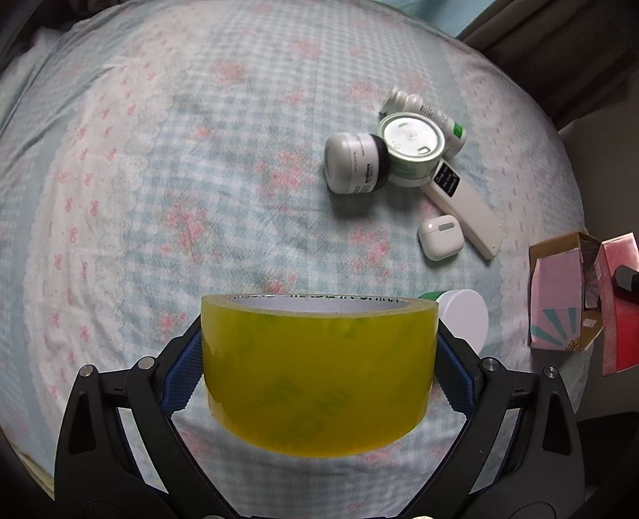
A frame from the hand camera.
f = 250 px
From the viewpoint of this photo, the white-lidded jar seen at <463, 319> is 0.177 m away.
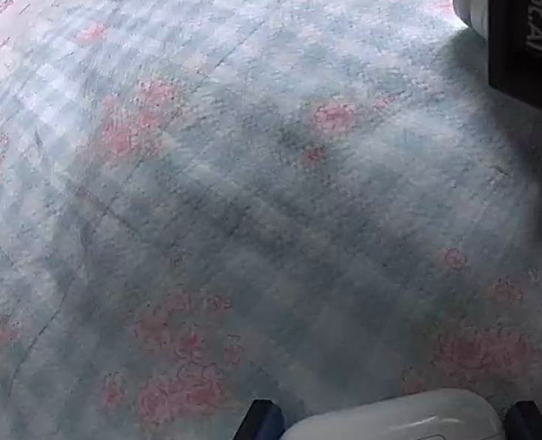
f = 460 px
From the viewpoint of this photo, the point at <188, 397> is 0.133 m away.
